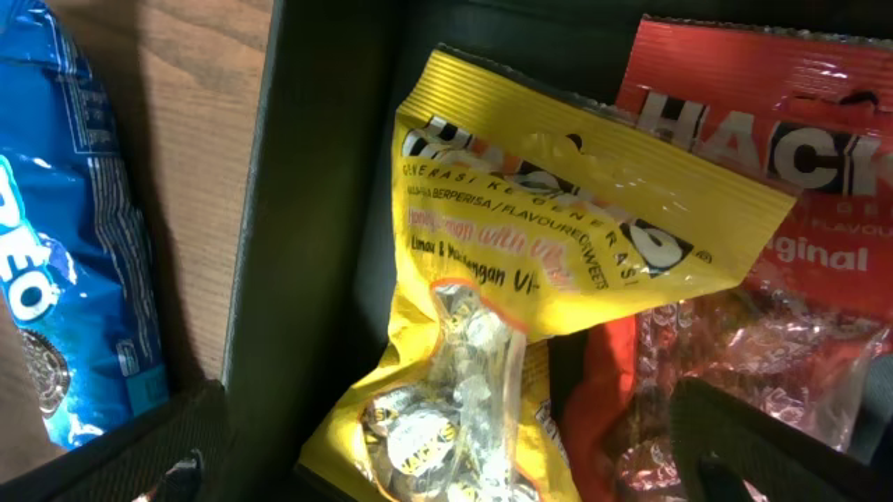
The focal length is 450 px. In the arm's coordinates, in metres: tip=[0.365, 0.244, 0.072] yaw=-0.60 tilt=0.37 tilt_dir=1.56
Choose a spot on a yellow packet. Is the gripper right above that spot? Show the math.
Yellow packet: at (568, 225)
Spot straight below the gripper: (463, 365)
Error right in the image ≈ 0.026 m
Error up in the image ≈ 0.038 m
Image right, in the arm's axes = (cos(yaw), sin(yaw)) = (cos(-0.60), sin(-0.60)) = (0.825, -0.565)
Image up, in the arm's axes = (-sin(yaw), cos(yaw)) = (0.565, 0.825)
Move = error right · image right + error up · image up = 0.026 · (0.825, -0.565) + 0.038 · (0.565, 0.825) = (0.043, 0.017) m
Goal = tip + move = (0.365, 0.244) + (0.043, 0.017) = (0.408, 0.261) m
Length of the move = √(0.043² + 0.017²) = 0.046 m
Lined up (within 0.02 m)? 0.046 ≥ 0.02, so no
